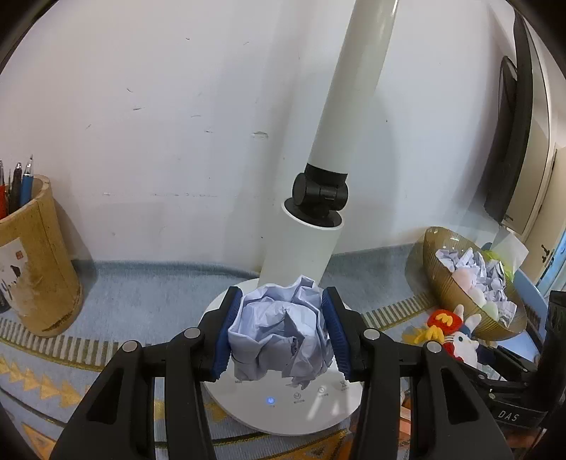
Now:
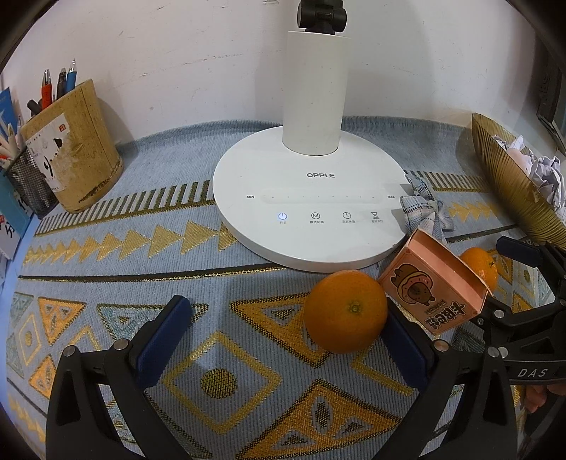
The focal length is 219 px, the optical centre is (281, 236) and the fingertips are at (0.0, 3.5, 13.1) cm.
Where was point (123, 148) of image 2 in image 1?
[81, 265]
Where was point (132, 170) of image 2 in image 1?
[93, 301]
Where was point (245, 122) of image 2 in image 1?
[212, 267]
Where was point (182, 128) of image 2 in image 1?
[145, 263]
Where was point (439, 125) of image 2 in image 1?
[392, 249]
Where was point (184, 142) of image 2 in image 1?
[147, 278]
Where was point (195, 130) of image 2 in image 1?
[158, 267]
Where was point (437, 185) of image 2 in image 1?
[389, 320]
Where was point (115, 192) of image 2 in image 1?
[81, 330]
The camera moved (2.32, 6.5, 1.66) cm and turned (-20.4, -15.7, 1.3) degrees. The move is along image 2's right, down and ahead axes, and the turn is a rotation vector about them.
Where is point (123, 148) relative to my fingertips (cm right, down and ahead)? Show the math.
Match in image 1: (81, 265)
Lens distortion: too large to triangulate
Estimated depth ≈ 17.9 cm
Right of the camera ≈ -17.2 cm
Down from the camera ≈ -9.6 cm
Offset = (right, down, depth) − fingertips = (-17.2, -9.6, 17.9) − (0.0, 3.5, 13.1) = (-17.2, -13.1, 4.8) cm
Between the fingers? no
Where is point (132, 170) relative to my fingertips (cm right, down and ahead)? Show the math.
Match in image 1: (93, 301)
Lens distortion: too large to triangulate
Estimated depth ≈ 16.0 cm
Right of the camera ≈ -13.7 cm
Down from the camera ≈ -6.1 cm
Offset = (right, down, depth) − fingertips = (-13.7, -6.1, 16.0) − (0.0, 3.5, 13.1) = (-13.7, -9.6, 2.9) cm
Between the fingers? no
